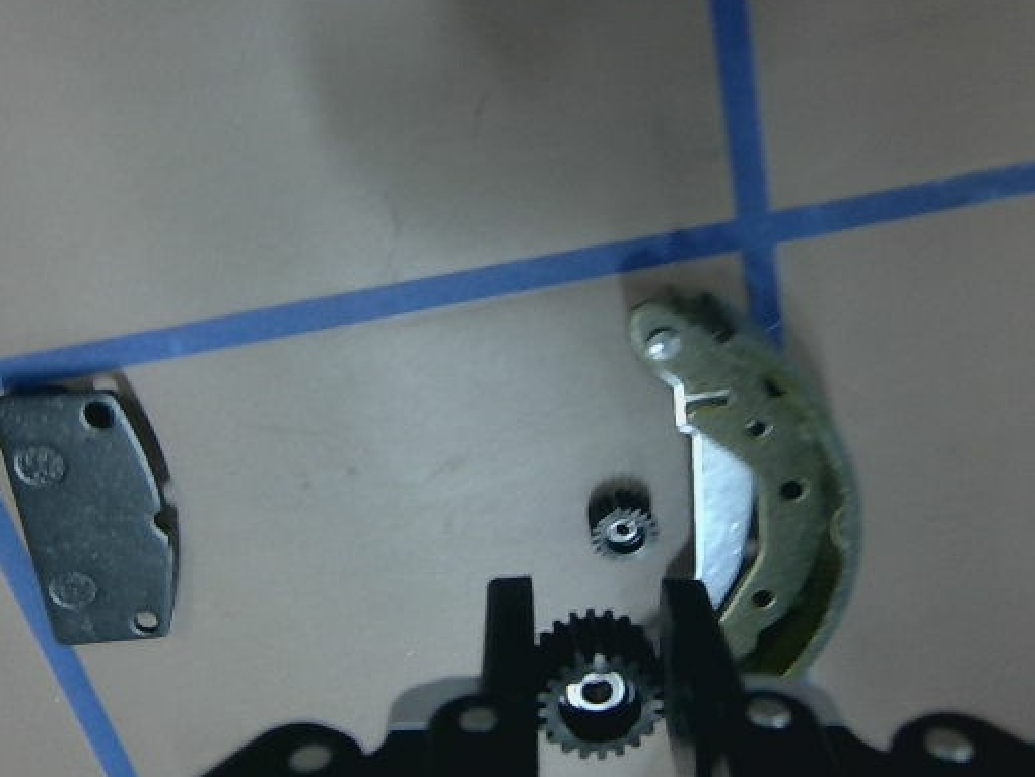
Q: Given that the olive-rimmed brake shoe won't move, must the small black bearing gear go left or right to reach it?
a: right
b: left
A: a
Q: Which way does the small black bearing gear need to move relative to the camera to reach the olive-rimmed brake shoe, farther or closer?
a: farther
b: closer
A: a
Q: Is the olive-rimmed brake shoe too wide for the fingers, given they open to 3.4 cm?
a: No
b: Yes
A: b
